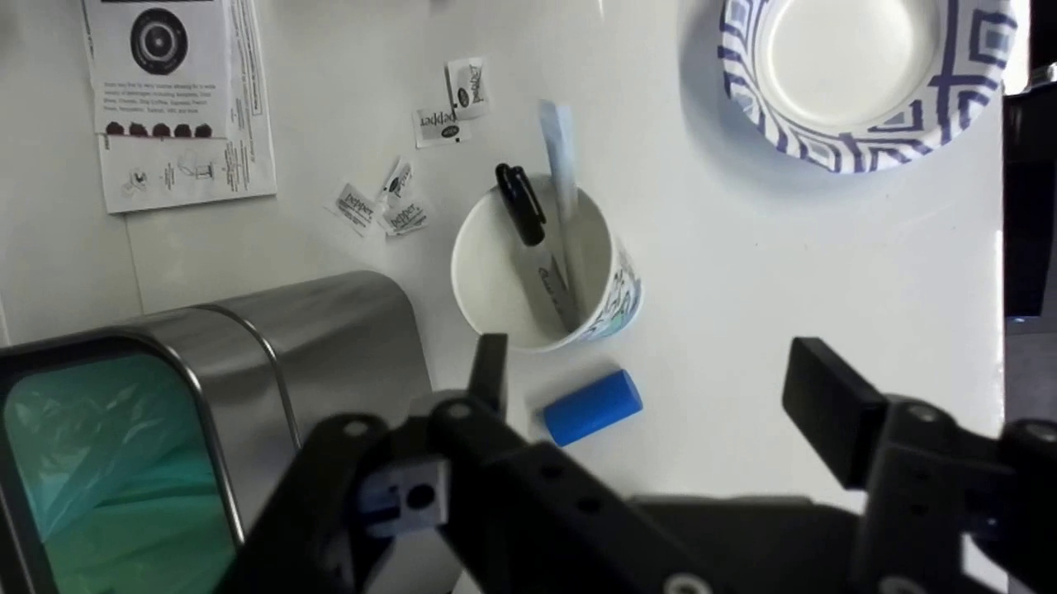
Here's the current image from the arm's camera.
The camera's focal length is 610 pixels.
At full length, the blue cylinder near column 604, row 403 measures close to 63 mm.
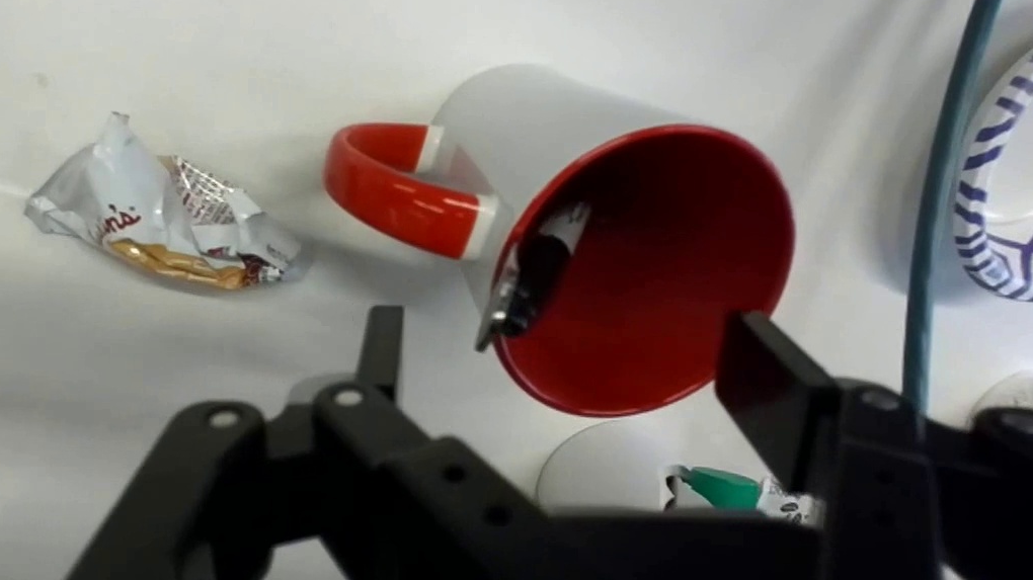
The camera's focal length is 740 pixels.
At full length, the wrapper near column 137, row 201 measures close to 71 mm.
